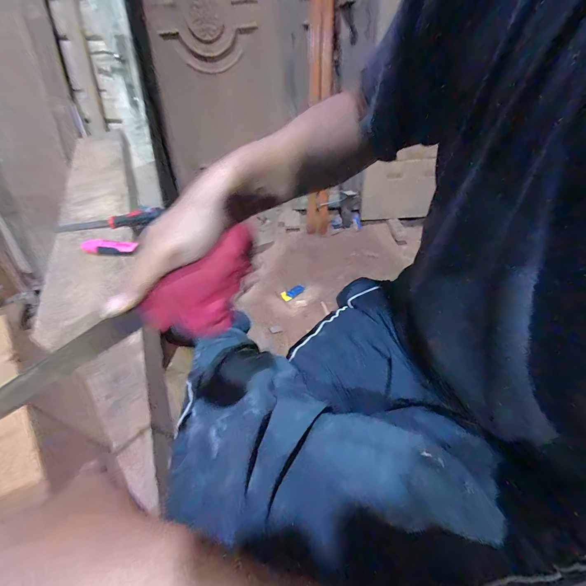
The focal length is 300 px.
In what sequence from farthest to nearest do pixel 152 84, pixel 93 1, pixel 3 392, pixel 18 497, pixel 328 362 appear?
pixel 152 84
pixel 93 1
pixel 328 362
pixel 3 392
pixel 18 497

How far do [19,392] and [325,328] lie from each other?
0.362m

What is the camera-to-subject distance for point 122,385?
0.330 m

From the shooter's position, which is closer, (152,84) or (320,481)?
(320,481)

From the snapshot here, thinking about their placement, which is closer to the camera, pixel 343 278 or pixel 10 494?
pixel 10 494

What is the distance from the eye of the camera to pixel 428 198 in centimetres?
174.5

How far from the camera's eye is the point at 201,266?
0.238 metres

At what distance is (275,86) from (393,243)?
1008 millimetres

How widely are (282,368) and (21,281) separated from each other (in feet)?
6.744

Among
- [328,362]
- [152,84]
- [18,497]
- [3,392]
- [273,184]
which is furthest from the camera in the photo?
[152,84]

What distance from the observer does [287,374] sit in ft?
1.230

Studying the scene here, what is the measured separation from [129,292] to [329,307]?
1.302 meters

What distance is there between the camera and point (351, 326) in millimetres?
455

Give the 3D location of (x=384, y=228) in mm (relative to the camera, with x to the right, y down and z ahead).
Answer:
(527, -373, 1707)

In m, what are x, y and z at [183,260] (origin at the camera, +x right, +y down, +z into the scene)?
(-0.082, -0.025, 0.223)

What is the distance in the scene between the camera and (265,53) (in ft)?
4.283

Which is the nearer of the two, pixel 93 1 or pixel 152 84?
pixel 93 1

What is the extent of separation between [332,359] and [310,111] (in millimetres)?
315

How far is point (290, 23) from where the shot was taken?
4.018 feet

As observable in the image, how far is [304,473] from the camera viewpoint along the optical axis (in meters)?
0.234

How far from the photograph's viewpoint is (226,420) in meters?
0.292

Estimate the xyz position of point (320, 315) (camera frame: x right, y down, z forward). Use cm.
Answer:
(13.8, 11.3, 147.2)

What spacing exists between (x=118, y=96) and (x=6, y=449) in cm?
156.1
